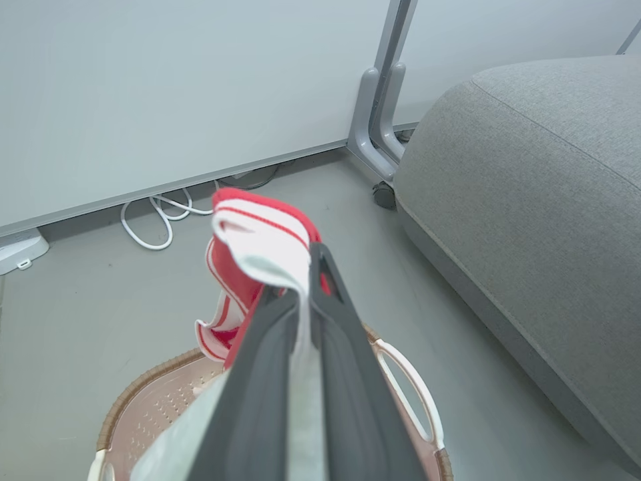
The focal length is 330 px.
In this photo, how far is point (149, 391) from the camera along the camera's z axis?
32.0 centimetres

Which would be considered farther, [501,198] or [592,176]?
[501,198]

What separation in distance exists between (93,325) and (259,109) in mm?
448

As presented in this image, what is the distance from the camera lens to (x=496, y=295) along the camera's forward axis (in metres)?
0.454

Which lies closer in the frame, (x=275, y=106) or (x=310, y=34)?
(x=310, y=34)

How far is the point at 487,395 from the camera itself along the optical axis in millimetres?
500

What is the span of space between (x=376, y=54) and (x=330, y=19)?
0.461 ft

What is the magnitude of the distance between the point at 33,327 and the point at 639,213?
775 millimetres

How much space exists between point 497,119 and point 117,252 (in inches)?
25.06

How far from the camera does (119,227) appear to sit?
2.005 feet

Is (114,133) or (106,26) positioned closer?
(106,26)

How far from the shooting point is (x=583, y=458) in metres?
0.454

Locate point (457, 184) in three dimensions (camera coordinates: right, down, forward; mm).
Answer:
(192, -80, 462)

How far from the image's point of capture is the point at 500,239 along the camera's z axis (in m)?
0.423

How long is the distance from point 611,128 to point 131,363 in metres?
0.671

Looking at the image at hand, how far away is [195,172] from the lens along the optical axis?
0.605 meters

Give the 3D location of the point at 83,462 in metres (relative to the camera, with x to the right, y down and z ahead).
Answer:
(-0.287, 0.270, 0.380)

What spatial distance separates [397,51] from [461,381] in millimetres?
625

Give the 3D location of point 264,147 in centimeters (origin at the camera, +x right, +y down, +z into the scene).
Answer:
(-11.3, -18.7, 64.9)

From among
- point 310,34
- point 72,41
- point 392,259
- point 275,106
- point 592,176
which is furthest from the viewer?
point 392,259

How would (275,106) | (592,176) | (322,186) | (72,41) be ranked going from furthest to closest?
(322,186)
(275,106)
(72,41)
(592,176)

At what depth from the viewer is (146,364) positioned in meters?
0.462

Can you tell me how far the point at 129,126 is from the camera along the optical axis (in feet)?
1.578
